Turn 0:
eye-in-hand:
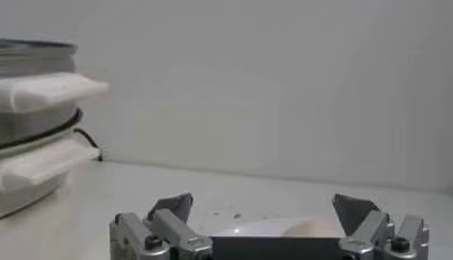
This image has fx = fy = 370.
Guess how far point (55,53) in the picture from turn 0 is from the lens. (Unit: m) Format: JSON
{"answer_m": 0.325}
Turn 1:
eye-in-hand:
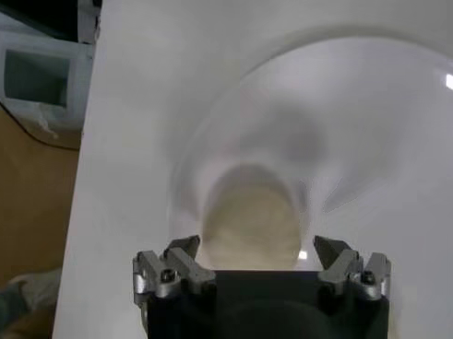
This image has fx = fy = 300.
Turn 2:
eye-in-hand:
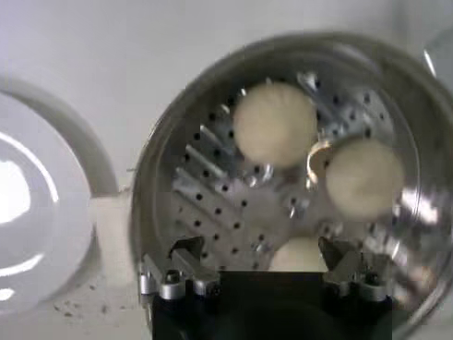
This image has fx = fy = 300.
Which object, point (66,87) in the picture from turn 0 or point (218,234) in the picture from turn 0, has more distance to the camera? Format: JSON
{"answer": "point (218,234) in the picture from turn 0"}
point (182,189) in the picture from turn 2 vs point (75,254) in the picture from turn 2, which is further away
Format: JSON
{"answer": "point (75,254) in the picture from turn 2"}
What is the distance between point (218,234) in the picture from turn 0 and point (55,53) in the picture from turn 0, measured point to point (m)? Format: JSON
{"answer_m": 0.272}
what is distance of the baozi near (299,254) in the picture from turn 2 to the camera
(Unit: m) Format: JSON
{"answer_m": 0.294}
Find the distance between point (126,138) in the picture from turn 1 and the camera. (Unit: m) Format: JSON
{"answer_m": 0.271}
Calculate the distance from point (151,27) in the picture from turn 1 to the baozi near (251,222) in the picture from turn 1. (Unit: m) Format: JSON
{"answer_m": 0.193}
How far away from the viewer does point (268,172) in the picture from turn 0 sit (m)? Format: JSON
{"answer_m": 0.639}
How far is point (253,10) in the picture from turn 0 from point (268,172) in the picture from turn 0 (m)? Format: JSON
{"answer_m": 0.270}
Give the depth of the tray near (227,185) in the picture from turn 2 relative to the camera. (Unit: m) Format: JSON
{"answer_m": 0.304}
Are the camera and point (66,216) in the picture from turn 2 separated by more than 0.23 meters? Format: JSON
{"answer": true}
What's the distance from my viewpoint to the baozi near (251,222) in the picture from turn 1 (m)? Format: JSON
{"answer_m": 0.264}
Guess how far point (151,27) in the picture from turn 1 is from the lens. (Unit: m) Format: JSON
{"answer_m": 0.269}
